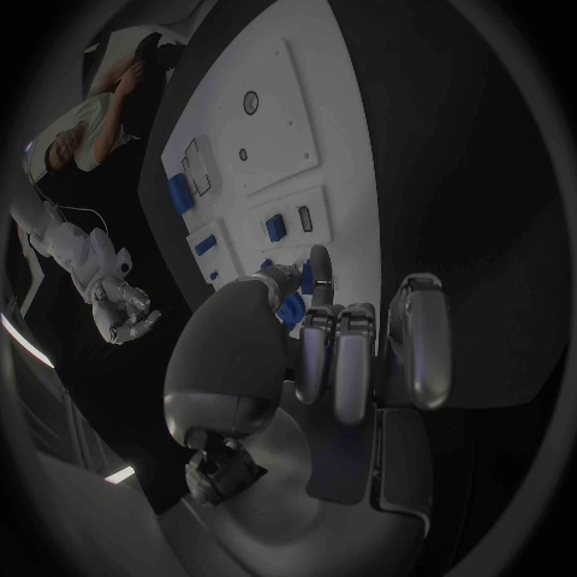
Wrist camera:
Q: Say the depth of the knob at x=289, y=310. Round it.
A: roughly 10 inches
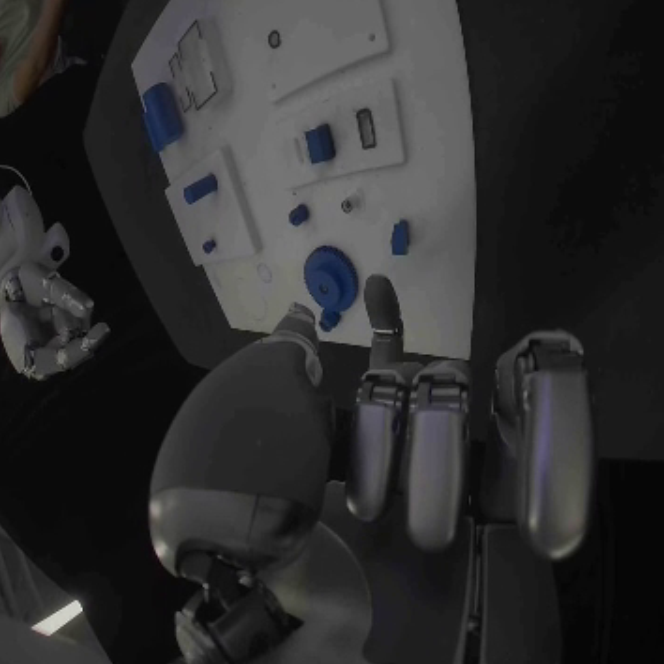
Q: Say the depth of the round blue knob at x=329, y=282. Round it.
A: roughly 10 inches
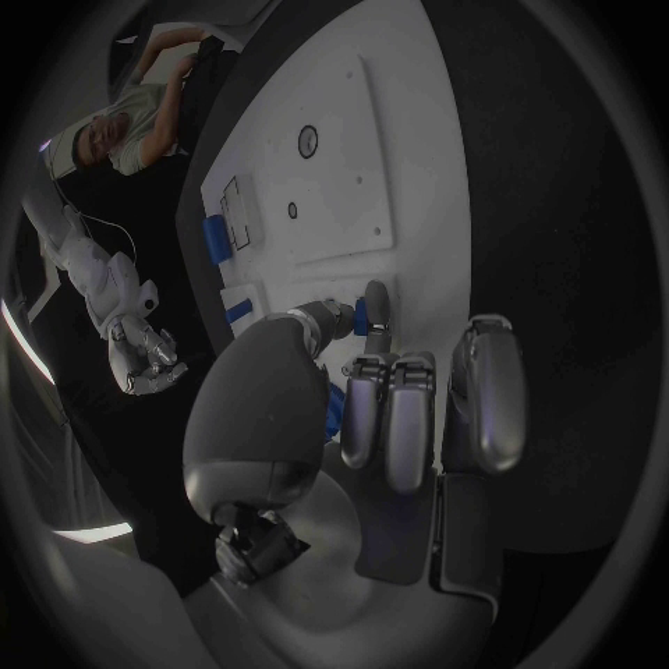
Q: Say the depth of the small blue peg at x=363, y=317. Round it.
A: roughly 5 inches
